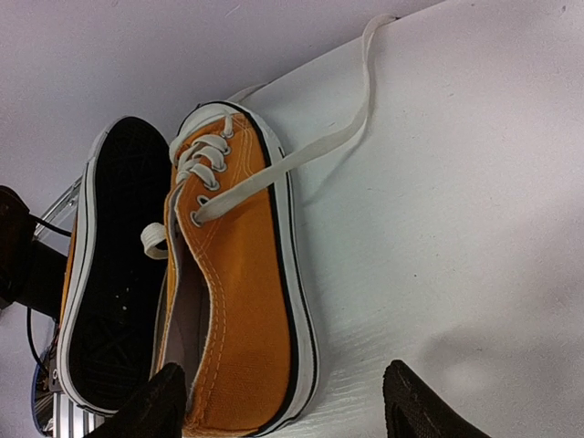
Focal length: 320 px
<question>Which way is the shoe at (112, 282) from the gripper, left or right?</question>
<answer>Looks like left.</answer>
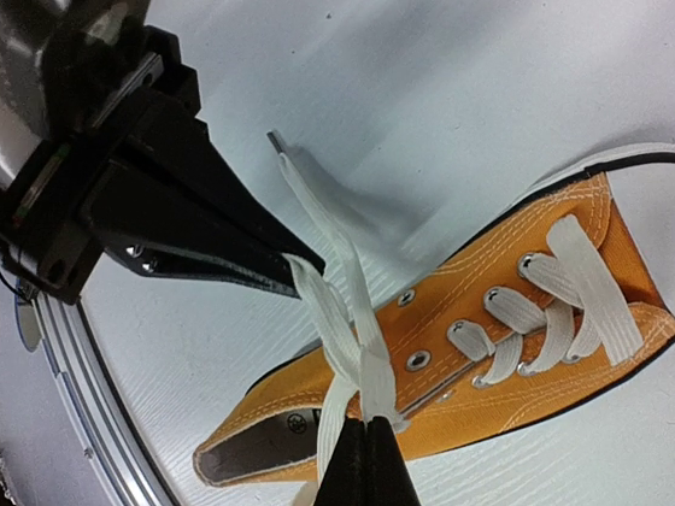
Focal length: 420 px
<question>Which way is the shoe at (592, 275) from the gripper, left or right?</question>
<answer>Looks like right.</answer>
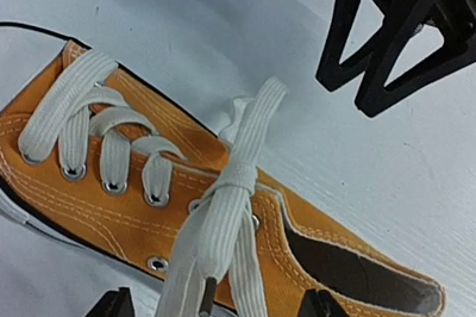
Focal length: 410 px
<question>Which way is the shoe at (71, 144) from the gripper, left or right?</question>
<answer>Looks like left.</answer>
